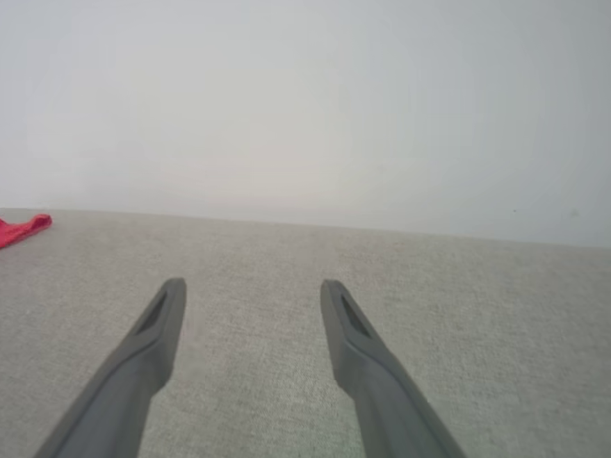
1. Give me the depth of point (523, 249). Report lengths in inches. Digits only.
11.0
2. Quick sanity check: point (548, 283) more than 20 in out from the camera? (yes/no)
No.
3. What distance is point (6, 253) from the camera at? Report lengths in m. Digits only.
0.304
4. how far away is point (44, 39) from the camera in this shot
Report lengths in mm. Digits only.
420
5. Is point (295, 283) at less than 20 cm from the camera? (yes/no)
No.
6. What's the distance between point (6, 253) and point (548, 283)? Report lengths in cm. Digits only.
46.4
